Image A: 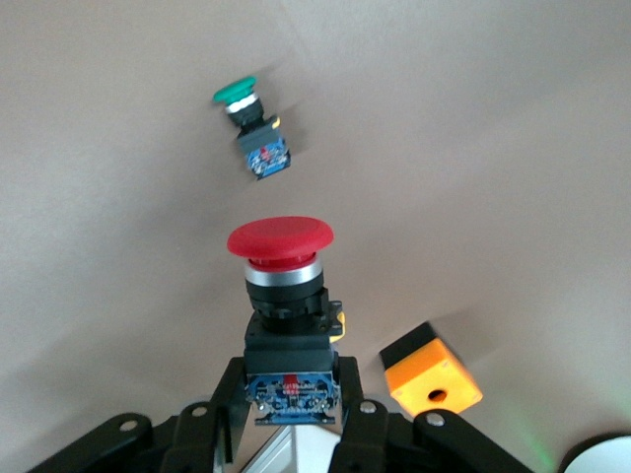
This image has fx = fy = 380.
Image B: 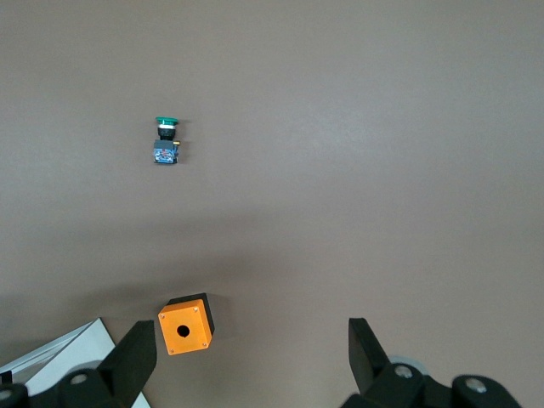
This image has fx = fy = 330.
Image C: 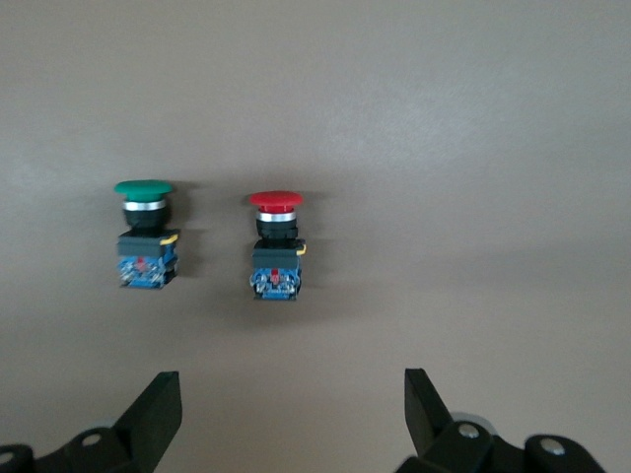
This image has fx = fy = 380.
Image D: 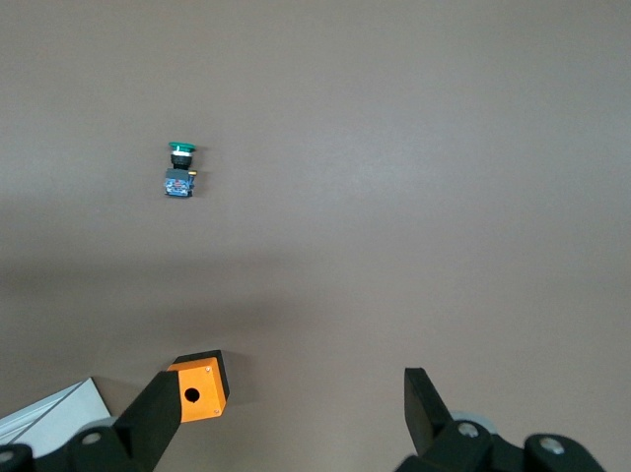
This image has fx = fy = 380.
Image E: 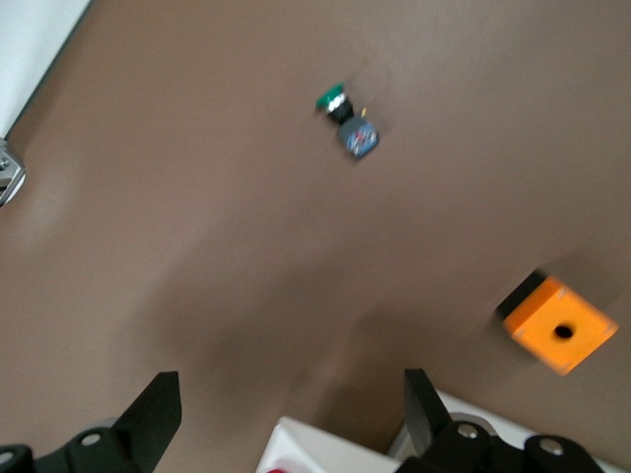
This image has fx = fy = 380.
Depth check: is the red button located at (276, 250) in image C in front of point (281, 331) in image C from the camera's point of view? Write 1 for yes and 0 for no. 1
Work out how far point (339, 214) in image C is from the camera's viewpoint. 30.0 cm
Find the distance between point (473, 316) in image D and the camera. 61.1 cm
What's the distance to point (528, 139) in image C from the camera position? 28.1 cm
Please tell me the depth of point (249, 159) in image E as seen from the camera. 47.1 cm
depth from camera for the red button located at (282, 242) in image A 13.8 cm
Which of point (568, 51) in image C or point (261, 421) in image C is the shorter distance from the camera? point (568, 51) in image C
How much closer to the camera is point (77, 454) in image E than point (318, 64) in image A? 22.2 cm
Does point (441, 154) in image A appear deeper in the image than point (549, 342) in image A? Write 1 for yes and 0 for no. 0
